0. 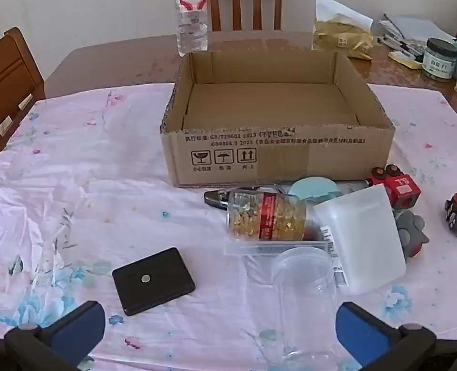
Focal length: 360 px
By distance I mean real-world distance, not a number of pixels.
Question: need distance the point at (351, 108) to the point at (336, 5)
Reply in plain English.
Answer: The segment joining the point at (351, 108) and the point at (336, 5) has a length of 28.3 centimeters.

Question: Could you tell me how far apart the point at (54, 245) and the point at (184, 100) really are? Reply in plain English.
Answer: The vector from the point at (54, 245) to the point at (184, 100) has a length of 26.6 centimeters.

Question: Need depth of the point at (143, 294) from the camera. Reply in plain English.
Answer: In this image, the depth of the point at (143, 294) is roughly 29.0 centimeters.

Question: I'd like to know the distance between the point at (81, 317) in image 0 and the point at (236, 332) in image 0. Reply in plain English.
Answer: The estimated distance from the point at (236, 332) in image 0 to the point at (81, 317) in image 0 is 18.4 centimeters.

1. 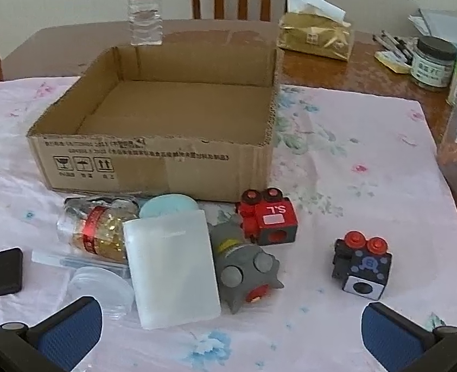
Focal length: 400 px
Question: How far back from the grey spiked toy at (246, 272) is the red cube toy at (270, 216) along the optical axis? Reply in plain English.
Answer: The additional distance from the camera to the red cube toy at (270, 216), beyond the grey spiked toy at (246, 272), is 5.0 centimeters.

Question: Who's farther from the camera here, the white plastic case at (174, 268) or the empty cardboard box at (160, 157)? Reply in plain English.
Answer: Looking at the white plastic case at (174, 268) and the empty cardboard box at (160, 157), the one further back is the empty cardboard box.

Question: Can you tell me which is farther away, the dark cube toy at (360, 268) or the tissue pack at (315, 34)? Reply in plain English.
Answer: Looking at the dark cube toy at (360, 268) and the tissue pack at (315, 34), the one further back is the tissue pack.

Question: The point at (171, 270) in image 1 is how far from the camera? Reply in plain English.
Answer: The point at (171, 270) in image 1 is at a depth of 28.9 centimeters.

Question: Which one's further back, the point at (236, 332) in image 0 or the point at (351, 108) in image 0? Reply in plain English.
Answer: Of the point at (236, 332) in image 0 and the point at (351, 108) in image 0, the more remote from the camera is the point at (351, 108) in image 0.

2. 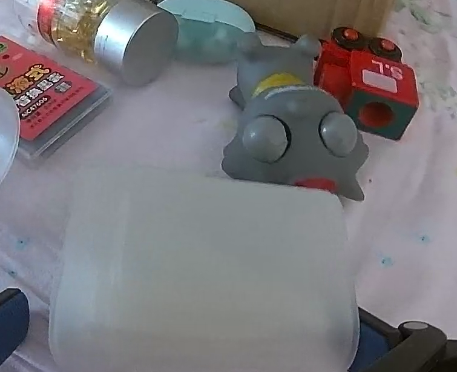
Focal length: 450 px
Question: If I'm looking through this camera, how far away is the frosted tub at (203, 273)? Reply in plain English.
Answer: The frosted tub at (203, 273) sits 11.4 centimeters from the camera.

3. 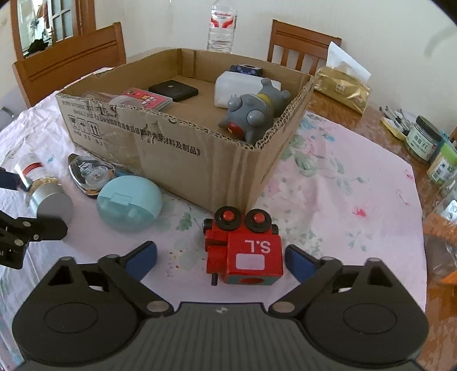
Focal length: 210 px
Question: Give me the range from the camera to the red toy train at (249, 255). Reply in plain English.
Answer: The photo places the red toy train at (249, 255) at a depth of 12.6 centimeters.

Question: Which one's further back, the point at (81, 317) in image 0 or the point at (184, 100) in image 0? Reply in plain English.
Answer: Looking at the point at (81, 317) in image 0 and the point at (184, 100) in image 0, the one further back is the point at (184, 100) in image 0.

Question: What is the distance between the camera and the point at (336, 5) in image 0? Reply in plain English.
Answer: The point at (336, 5) in image 0 lies at roughly 61.9 centimeters from the camera.

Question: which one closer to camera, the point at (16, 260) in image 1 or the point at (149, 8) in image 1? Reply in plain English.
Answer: Of the point at (16, 260) in image 1 and the point at (149, 8) in image 1, the lower depth value goes to the point at (16, 260) in image 1.

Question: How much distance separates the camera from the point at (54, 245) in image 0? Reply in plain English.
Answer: Seen from the camera, the point at (54, 245) in image 0 lies at a depth of 33.6 centimeters.

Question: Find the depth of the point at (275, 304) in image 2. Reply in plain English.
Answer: Along the camera's viewing axis, the point at (275, 304) in image 2 is 11.3 centimeters out.

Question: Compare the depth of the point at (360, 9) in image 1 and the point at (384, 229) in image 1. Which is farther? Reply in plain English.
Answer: Between the point at (384, 229) in image 1 and the point at (360, 9) in image 1, the one that lies farther from the camera is the point at (360, 9) in image 1.

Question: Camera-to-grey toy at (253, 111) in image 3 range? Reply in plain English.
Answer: In camera coordinates, the grey toy at (253, 111) in image 3 has a depth of 18.8 centimeters.

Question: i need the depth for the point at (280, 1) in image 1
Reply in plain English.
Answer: Relative to the camera, the point at (280, 1) in image 1 sits at a depth of 132.4 centimeters.

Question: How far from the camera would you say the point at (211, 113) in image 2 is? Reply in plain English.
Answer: The distance from the camera to the point at (211, 113) in image 2 is 21.0 centimeters.

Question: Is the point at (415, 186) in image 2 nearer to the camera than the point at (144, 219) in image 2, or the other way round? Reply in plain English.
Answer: The nearer to the camera, of the point at (144, 219) in image 2 and the point at (415, 186) in image 2, is the point at (144, 219) in image 2.

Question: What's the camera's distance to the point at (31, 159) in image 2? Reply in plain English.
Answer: From the look of it, the point at (31, 159) in image 2 is 17.8 centimeters from the camera.

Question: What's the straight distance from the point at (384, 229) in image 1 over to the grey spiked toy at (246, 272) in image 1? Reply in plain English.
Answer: The distance from the point at (384, 229) in image 1 to the grey spiked toy at (246, 272) in image 1 is 16.1 centimeters.

